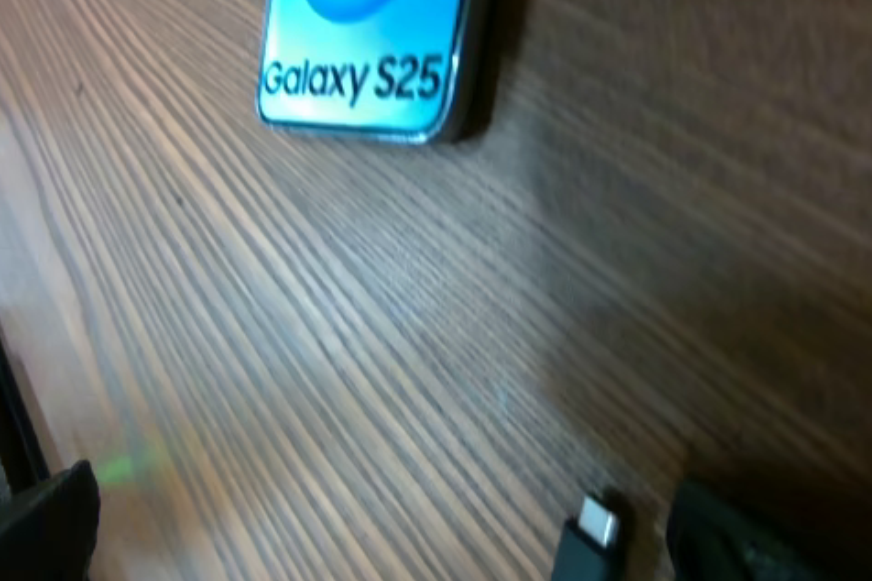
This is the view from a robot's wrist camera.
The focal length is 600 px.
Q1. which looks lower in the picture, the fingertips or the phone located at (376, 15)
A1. The fingertips.

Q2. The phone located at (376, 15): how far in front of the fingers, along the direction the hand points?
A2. 2.6 in.

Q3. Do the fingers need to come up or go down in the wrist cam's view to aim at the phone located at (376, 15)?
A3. Up.

